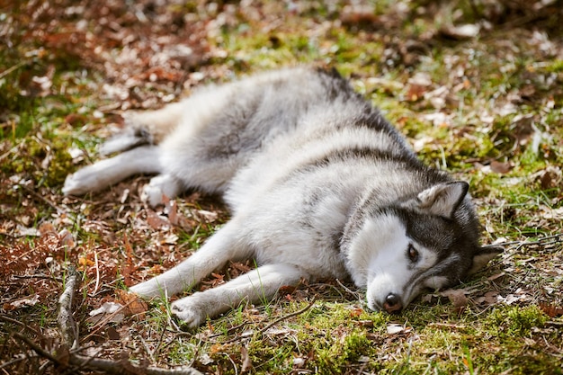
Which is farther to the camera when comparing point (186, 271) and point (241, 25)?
point (241, 25)

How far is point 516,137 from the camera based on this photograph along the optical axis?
551cm

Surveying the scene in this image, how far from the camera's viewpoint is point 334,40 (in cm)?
782

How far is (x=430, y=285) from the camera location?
12.0ft

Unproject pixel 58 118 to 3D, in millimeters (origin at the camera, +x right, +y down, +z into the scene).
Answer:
(-2425, -751, 6086)

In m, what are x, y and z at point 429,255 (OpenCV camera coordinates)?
(0.93, 0.43, 3.54)

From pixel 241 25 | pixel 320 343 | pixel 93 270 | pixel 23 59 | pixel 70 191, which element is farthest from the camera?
pixel 241 25

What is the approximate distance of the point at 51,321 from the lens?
11.3 ft

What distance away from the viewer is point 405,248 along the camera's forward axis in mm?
3572

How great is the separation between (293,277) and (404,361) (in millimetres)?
1129

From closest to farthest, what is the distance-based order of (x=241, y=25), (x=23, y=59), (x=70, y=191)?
(x=70, y=191) → (x=23, y=59) → (x=241, y=25)

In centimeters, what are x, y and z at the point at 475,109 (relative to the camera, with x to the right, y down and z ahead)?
(209, -84, 605)

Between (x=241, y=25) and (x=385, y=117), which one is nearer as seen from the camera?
(x=385, y=117)

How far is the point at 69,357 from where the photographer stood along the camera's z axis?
2.74 metres

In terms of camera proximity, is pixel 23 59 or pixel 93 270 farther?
pixel 23 59

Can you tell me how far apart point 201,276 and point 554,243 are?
2.56 m

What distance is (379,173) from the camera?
4145 millimetres

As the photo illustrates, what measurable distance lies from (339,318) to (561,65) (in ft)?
15.0

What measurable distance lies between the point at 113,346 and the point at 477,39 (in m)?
5.99

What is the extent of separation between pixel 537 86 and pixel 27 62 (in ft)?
19.3

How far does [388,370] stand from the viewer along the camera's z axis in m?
3.05

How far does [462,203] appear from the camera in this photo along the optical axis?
13.0ft

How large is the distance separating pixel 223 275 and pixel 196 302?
2.06 feet
